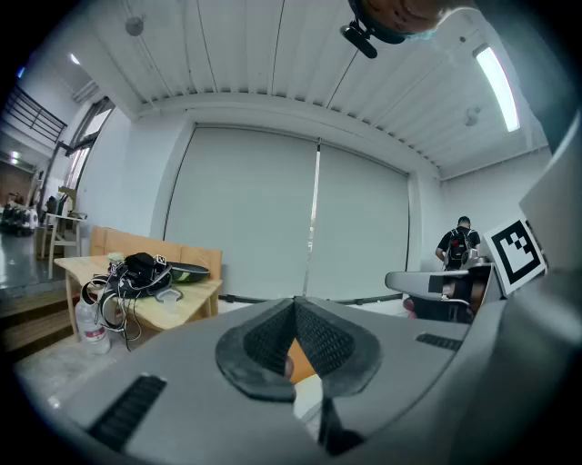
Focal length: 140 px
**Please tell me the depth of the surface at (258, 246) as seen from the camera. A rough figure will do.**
1.49 metres

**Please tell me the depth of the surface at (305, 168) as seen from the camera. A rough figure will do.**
1.65 metres

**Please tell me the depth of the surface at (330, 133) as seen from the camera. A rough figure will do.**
1.64 metres

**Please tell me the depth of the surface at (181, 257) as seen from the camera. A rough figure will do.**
1.10 metres

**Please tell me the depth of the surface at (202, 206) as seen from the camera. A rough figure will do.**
1.41 metres

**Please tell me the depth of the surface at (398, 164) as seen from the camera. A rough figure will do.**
1.96 metres

